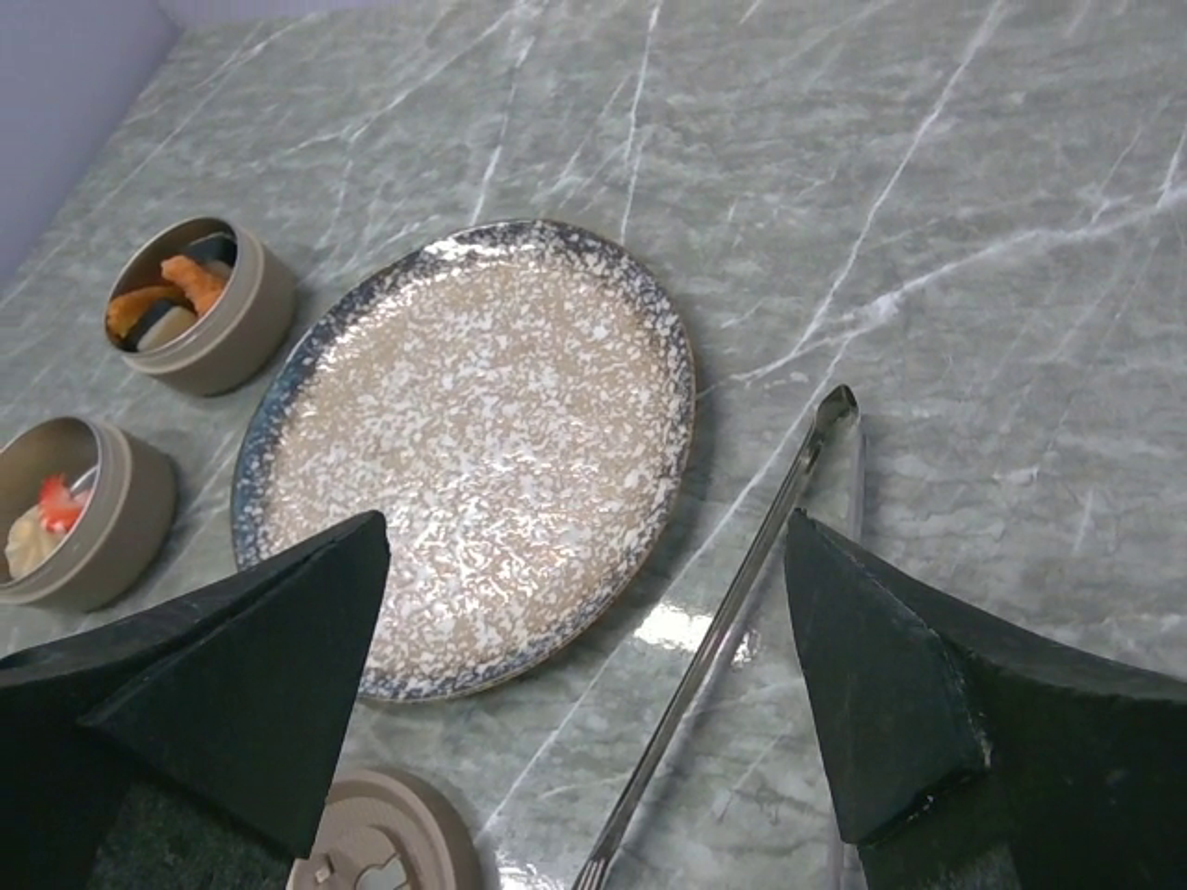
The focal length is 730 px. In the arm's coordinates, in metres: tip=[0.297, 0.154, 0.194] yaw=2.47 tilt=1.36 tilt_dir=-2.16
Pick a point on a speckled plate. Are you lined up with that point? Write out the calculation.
Speckled plate: pixel (492, 394)
Spot straight below the gripper: (749, 676)
Offset right in the image ~ -0.126 m
Offset up in the image ~ 0.154 m
Image right, in the arm's axes = (cos(yaw), sin(yaw)) = (cos(2.47), sin(2.47)) = (-0.783, 0.622)
Image up, in the arm's axes = (-sin(yaw), cos(yaw)) = (-0.622, -0.783)
Move = offset right * image right + offset up * image up = -0.126 * (-0.783, 0.622) + 0.154 * (-0.622, -0.783) = (0.003, -0.199) m
Target = tip + move = (0.297, 0.154) + (0.003, -0.199) = (0.300, -0.045) m
Length of the move = sqrt(0.003**2 + (-0.199)**2) = 0.199 m
Lined up (within 0.02 m)? 0.199 >= 0.02, so no
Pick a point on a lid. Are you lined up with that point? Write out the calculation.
Lid: pixel (390, 833)
Spot straight below the gripper: (749, 676)
Offset right in the image ~ -0.156 m
Offset up in the image ~ -0.061 m
Image right, in the arm's axes = (cos(yaw), sin(yaw)) = (cos(2.47), sin(2.47)) = (-0.783, 0.622)
Image up, in the arm's axes = (-sin(yaw), cos(yaw)) = (-0.622, -0.783)
Move = offset right * image right + offset up * image up = -0.156 * (-0.783, 0.622) + (-0.061) * (-0.622, -0.783) = (0.160, -0.049) m
Target = tip + move = (0.297, 0.154) + (0.160, -0.049) = (0.457, 0.105) m
Length of the move = sqrt(0.160**2 + (-0.049)**2) = 0.167 m
Lined up (within 0.02 m)? 0.167 >= 0.02, so no
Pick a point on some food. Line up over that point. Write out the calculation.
Food: pixel (204, 286)
Spot straight below the gripper: (749, 676)
Offset right in the image ~ -0.316 m
Offset up in the image ~ 0.245 m
Image right, in the arm's axes = (cos(yaw), sin(yaw)) = (cos(2.47), sin(2.47)) = (-0.783, 0.622)
Image up, in the arm's axes = (-sin(yaw), cos(yaw)) = (-0.622, -0.783)
Move = offset right * image right + offset up * image up = -0.316 * (-0.783, 0.622) + 0.245 * (-0.622, -0.783) = (0.095, -0.388) m
Target = tip + move = (0.297, 0.154) + (0.095, -0.388) = (0.392, -0.234) m
Length of the move = sqrt(0.095**2 + (-0.388)**2) = 0.399 m
Lined up to begin with (within 0.02 m)? 0.399 >= 0.02, so no
